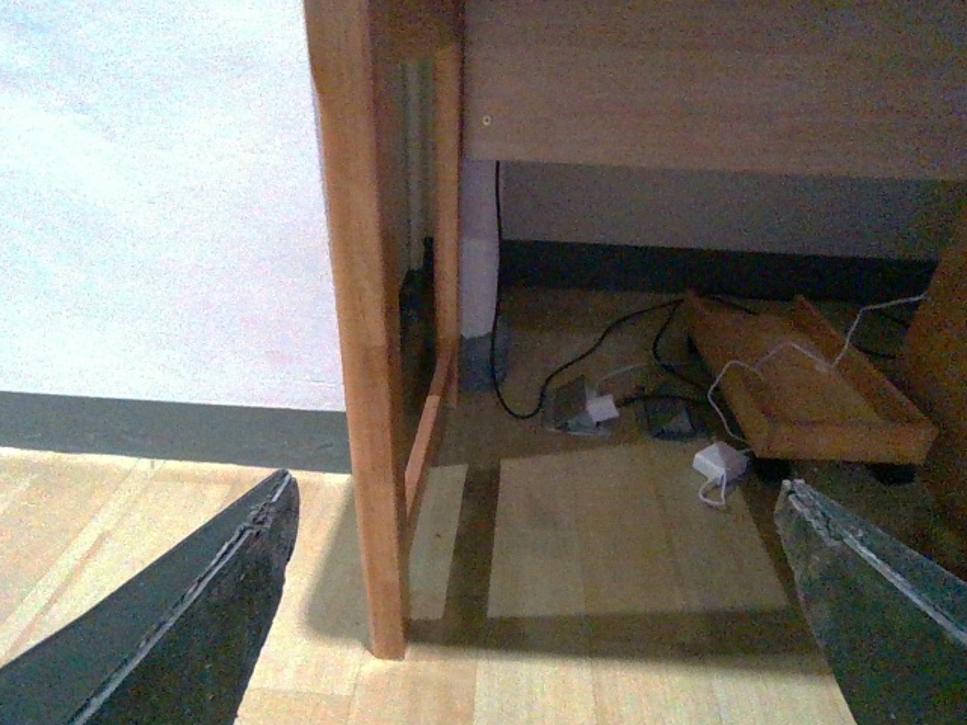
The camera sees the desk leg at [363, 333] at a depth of 42.8 cm.
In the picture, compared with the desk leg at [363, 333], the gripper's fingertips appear lower.
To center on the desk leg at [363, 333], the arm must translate left.
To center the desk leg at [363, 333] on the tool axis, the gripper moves 9.3 cm left and 12.1 cm down.
